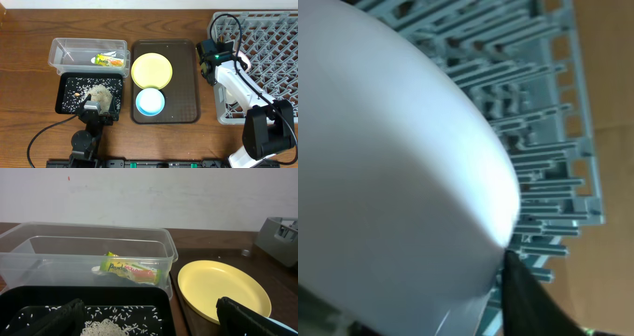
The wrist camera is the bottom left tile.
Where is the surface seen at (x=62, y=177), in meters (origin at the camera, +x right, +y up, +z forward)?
(-0.289, 0.247, 0.491)

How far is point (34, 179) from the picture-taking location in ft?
1.600

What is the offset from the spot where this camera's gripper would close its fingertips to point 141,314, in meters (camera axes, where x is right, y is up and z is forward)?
(-0.015, -0.076, 0.176)

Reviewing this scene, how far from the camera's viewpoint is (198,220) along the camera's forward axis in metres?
0.613

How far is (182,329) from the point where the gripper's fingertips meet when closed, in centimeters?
19.2

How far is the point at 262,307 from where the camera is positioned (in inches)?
11.28

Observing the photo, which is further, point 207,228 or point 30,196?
point 207,228

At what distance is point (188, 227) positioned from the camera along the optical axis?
62.2 centimetres

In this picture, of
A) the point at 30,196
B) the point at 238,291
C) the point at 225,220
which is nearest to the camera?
the point at 238,291

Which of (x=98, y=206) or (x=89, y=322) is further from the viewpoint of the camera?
(x=98, y=206)

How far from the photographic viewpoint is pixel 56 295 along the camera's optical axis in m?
0.262

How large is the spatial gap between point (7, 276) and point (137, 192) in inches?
16.79

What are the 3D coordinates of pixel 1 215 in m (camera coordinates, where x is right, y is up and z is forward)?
(-0.531, 0.131, 0.537)

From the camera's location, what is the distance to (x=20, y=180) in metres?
0.486

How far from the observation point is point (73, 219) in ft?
1.852

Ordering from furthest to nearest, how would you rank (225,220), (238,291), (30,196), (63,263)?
(225,220)
(30,196)
(238,291)
(63,263)

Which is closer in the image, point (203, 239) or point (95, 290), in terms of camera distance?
point (95, 290)

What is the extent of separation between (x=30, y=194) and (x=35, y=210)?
55 mm

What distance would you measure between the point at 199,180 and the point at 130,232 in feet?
1.158

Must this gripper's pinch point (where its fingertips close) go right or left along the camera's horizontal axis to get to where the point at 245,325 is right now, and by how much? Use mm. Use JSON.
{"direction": "right", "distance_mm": 43}

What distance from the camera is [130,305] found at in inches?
11.15

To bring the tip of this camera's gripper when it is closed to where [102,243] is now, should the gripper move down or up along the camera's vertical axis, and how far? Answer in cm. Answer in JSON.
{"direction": "up", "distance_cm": 5.4}

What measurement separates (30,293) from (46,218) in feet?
1.307

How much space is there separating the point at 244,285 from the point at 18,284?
0.462 metres

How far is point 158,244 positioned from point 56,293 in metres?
0.229

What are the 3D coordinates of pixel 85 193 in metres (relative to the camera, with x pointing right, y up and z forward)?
(-0.225, 0.205, 0.523)

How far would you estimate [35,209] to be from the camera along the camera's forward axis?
0.535m
